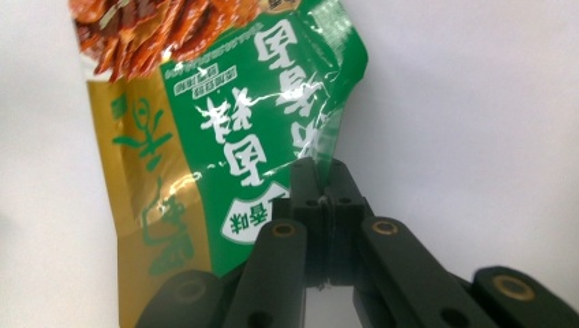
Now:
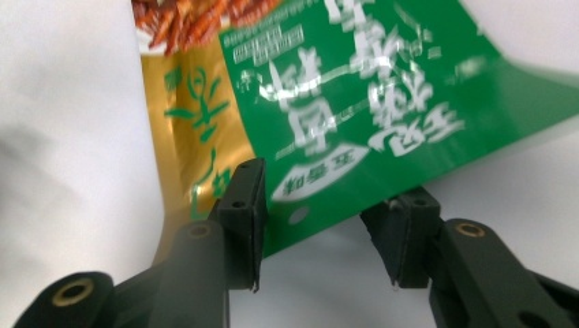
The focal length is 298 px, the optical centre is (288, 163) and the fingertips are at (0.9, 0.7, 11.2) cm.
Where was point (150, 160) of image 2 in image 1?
[100, 184]
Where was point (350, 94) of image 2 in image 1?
[276, 131]
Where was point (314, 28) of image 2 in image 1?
[246, 65]
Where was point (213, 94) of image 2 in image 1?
[157, 126]
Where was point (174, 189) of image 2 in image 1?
[125, 212]
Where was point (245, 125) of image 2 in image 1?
[186, 156]
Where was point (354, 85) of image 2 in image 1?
[279, 122]
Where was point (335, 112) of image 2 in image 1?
[264, 147]
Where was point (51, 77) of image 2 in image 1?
out of view
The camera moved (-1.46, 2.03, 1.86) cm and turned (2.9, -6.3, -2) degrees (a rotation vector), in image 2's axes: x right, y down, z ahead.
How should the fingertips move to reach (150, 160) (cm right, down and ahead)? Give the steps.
Same point in image 1: (100, 184)
Lens distortion: small
Corrected for the turn = (100, 184) rotated by (-2.9, 6.3, 2) degrees = (142, 192)
Parallax in y = 192 - 160 = 32 px
Pixels from centre = 192 - 163 = 29 px
Depth = (focal length * move down - pixels from centre * move ahead) / parallax = (298 * 2.03 - 29 * 1.86) / 32 = (604.94 - 53.94) / 32 = 551 / 32 = 17.2 cm
Right of the camera = (x - centre x) * depth / focal length = (150 - 288) * 17.2 / 298 = -8.0 cm
Down from the camera = (y - centre y) * depth / focal length = (160 - 163) * 17.2 / 298 = -0.2 cm
Offset = (right, down, depth) - fingertips = (-8.0, -0.2, 17.2) - (0.9, 0.7, 11.2) = (-8.9, -0.9, 6.0) cm
Would closing now pinch that exact spot? no
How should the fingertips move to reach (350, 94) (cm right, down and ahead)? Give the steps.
Same point in image 1: (276, 131)
Lens distortion: small
Corrected for the turn = (276, 131) rotated by (-2.9, 6.3, 2) degrees = (310, 146)
Parallax in y = 146 - 94 = 52 px
Pixels from centre = 146 - 163 = -17 px
Depth = (focal length * move down - pixels from centre * move ahead) / parallax = (298 * 2.03 - (-17) * 1.86) / 52 = (604.94 - (-31.62)) / 52 = 636.56 / 52 = 12.2 cm
Right of the camera = (x - centre x) * depth / focal length = (350 - 288) * 12.2 / 298 = 2.5 cm
Down from the camera = (y - centre y) * depth / focal length = (94 - 163) * 12.2 / 298 = -2.8 cm
Offset = (right, down, depth) - fingertips = (2.5, -2.8, 12.2) - (0.9, 0.7, 11.2) = (1.6, -3.5, 1.0) cm
Would closing now pinch that exact spot? no
